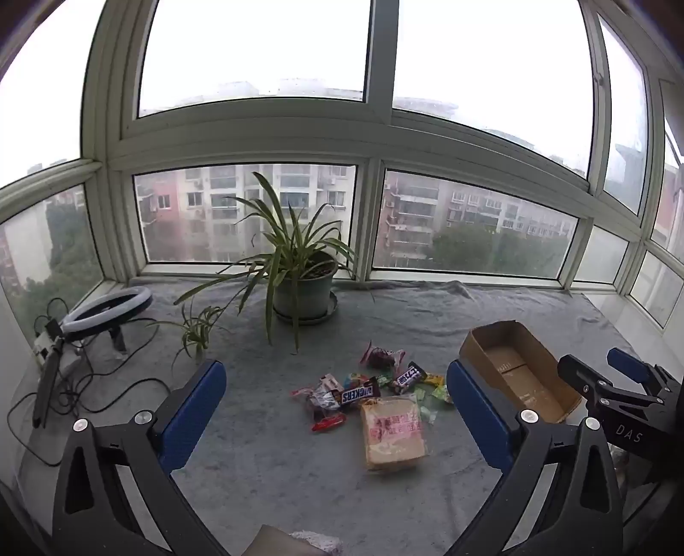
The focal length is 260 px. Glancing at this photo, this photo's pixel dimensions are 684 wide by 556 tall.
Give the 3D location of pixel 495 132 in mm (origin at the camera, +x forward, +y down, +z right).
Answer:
(554, -431, 451)

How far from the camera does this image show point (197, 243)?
676 millimetres

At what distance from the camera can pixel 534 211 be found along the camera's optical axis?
0.671m

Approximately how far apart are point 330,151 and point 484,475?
667mm

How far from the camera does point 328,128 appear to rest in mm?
490

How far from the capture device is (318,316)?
22.04 inches

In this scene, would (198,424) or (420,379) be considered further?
(420,379)

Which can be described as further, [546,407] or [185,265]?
[185,265]

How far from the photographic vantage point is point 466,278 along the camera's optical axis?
0.761 metres

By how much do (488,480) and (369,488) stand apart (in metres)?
0.181

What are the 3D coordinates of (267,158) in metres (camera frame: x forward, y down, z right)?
(0.552, -0.295, -0.162)

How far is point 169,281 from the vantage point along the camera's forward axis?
2.107 feet

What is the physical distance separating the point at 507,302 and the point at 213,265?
0.889 m

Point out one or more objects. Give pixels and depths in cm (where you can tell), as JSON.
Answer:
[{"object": "potted plant", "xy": [303, 286], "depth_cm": 49.5}, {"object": "ring light", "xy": [109, 312]}, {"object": "bagged bread loaf", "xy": [393, 432], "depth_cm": 31.3}, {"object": "red packet", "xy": [380, 356], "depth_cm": 45.0}, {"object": "dark chocolate bar", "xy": [410, 376], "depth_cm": 42.0}]

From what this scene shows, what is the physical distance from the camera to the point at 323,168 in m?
0.596

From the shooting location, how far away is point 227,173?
0.582 meters

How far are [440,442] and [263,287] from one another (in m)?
0.536

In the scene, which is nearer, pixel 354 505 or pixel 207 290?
pixel 354 505
